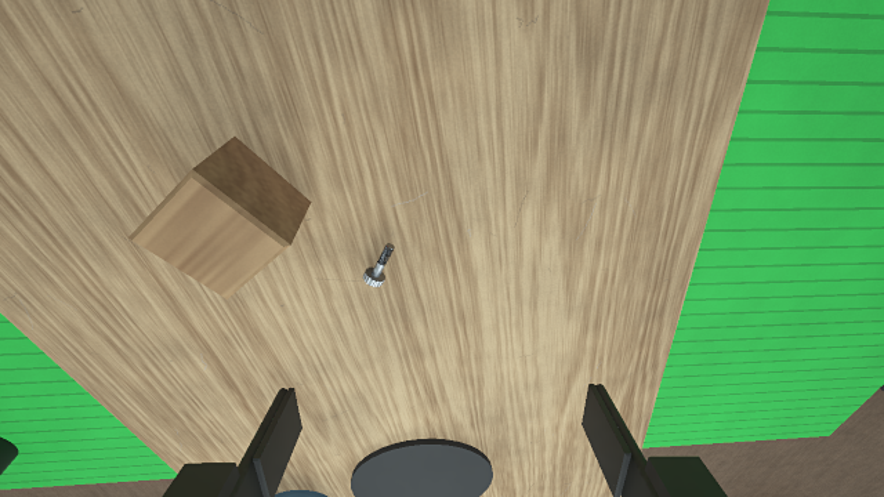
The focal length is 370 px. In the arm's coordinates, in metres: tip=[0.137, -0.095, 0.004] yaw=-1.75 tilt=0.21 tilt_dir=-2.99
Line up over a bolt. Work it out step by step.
Bolt: pixel (376, 271)
Spot straight below the gripper: (433, 302)
Offset right in the image ≈ -0.025 m
Offset up in the image ≈ 0.025 m
Image right, in the arm's axes = (cos(yaw), sin(yaw)) = (cos(-1.75), sin(-1.75)) = (-0.178, -0.984)
Image up, in the arm's axes = (-sin(yaw), cos(yaw)) = (0.984, -0.178)
Move = offset right × image right + offset up × image up = -0.025 × (-0.178, -0.984) + 0.025 × (0.984, -0.178) = (0.029, 0.020) m
New position = tip + move = (0.137, -0.095) + (0.029, 0.020) = (0.166, -0.075) m
Length of the move = √(0.029² + 0.020²) = 0.035 m
Lined up before the move (within 0.02 m)? 0.035 ≥ 0.02, so no
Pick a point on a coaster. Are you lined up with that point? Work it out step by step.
Coaster: pixel (423, 471)
Spot straight below the gripper: (433, 302)
Offset right in the image ≈ -0.011 m
Offset up in the image ≈ -0.153 m
Image right, in the arm's axes = (cos(yaw), sin(yaw)) = (cos(-1.75), sin(-1.75)) = (-0.178, -0.984)
Image up, in the arm's axes = (-sin(yaw), cos(yaw)) = (0.984, -0.178)
Move = offset right × image right + offset up × image up = -0.011 × (-0.178, -0.984) + (-0.153) × (0.984, -0.178) = (-0.149, 0.038) m
New position = tip + move = (0.137, -0.095) + (-0.149, 0.038) = (-0.012, -0.057) m
Length of the move = √((-0.149)² + 0.038²) = 0.154 m
Lined up (within 0.02 m)? 0.154 ≥ 0.02, so no
